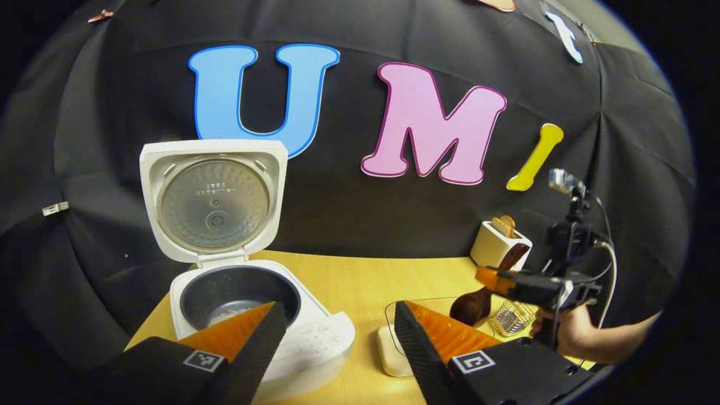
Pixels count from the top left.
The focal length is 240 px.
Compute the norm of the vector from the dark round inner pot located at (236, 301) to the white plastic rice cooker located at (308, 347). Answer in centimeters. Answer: 27.1
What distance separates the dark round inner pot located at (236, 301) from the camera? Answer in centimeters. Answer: 41.1
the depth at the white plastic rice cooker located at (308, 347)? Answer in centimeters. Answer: 23.1
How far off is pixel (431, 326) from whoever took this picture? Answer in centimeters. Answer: 10.9
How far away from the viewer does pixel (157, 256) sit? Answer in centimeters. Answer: 57.0
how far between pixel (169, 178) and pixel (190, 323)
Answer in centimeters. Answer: 25.0
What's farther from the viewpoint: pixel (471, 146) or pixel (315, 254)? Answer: pixel (315, 254)
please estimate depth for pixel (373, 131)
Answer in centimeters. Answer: 52.5
